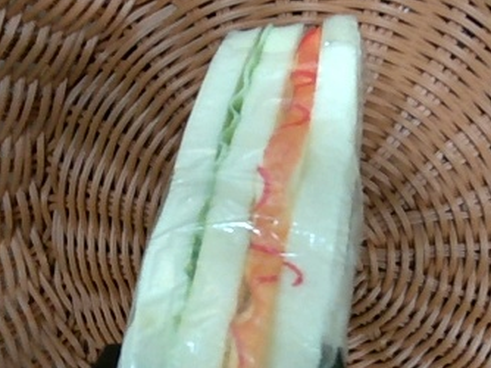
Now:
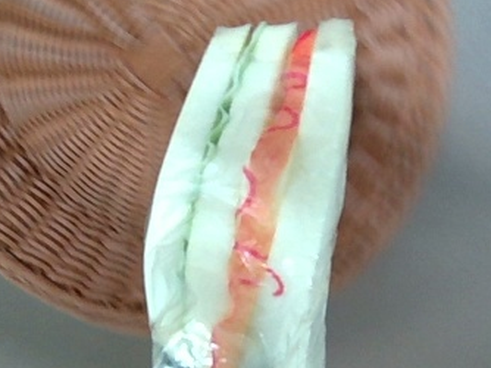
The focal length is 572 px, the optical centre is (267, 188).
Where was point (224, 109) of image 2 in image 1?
moved
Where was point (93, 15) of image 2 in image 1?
hidden
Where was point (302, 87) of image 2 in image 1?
moved
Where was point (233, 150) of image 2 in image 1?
moved
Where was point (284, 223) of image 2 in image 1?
moved
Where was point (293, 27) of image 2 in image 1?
moved
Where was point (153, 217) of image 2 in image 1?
moved
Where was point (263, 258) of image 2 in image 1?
moved
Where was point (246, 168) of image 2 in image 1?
moved
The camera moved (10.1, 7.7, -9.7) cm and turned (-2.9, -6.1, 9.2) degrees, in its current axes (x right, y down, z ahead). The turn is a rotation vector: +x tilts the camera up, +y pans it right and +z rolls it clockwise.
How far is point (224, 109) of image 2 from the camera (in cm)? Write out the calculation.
Same point in image 1: it moved, so can't triangulate
Depth by eye ~ 16.0 cm
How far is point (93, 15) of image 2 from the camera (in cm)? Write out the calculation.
Same point in image 1: hidden, so can't triangulate
Depth by eye ~ 32.1 cm
